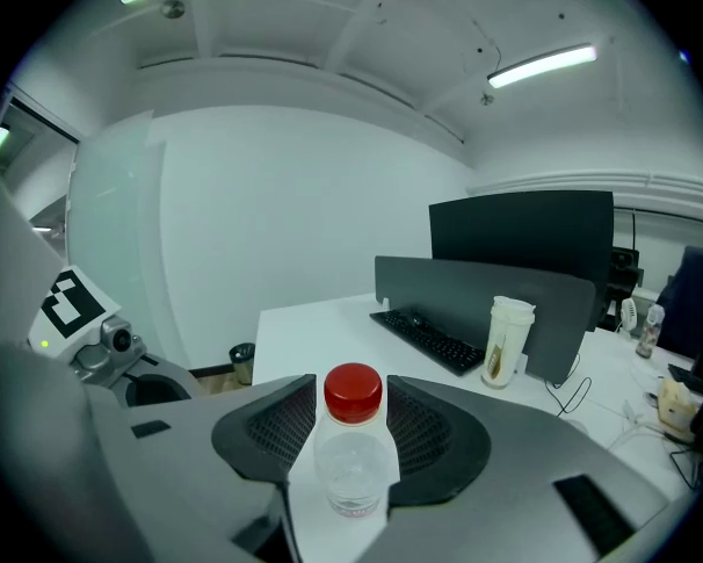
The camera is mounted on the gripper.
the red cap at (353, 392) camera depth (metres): 0.08
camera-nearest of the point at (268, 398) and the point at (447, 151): point at (268, 398)
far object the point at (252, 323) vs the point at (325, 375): point at (252, 323)
